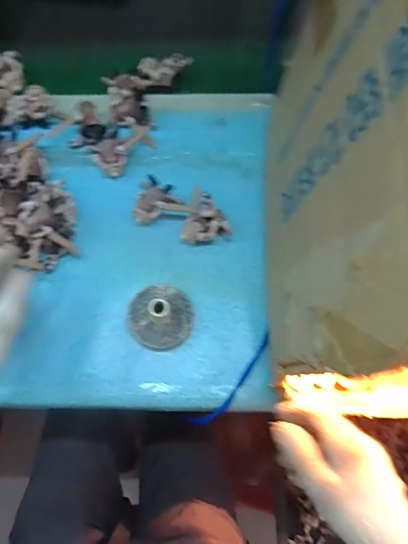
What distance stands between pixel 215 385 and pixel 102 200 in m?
0.28

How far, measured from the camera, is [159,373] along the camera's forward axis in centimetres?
45.7

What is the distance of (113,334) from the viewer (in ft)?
1.55

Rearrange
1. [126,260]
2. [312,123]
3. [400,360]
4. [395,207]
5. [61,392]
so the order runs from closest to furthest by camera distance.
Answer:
[400,360] < [395,207] < [312,123] < [61,392] < [126,260]

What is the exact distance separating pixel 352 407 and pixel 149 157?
407 mm

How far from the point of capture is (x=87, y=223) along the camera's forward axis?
0.52 metres

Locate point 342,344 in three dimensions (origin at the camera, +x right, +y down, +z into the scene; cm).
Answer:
(9.6, 5.3, 29.0)

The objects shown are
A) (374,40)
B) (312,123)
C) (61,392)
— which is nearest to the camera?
(374,40)

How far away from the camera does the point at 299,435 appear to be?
0.36m

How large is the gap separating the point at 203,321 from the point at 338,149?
24.1cm

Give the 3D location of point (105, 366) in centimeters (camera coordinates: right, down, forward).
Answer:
(-11.9, 11.4, 45.9)

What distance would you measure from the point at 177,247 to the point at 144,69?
0.874 ft

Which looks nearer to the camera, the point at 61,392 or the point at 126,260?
the point at 61,392

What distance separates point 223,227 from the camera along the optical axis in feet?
1.67

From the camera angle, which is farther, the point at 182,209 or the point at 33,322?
the point at 182,209

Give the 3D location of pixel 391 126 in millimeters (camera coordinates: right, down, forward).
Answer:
(115, -89, 277)

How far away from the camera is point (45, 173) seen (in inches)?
20.87

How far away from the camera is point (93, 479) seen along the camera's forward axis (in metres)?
0.56

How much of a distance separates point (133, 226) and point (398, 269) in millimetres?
351

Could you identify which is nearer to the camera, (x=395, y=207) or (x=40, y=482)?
(x=395, y=207)

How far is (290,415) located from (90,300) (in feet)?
0.88

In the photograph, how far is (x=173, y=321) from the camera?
0.47 meters

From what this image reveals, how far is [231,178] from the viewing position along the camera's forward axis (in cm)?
54.8
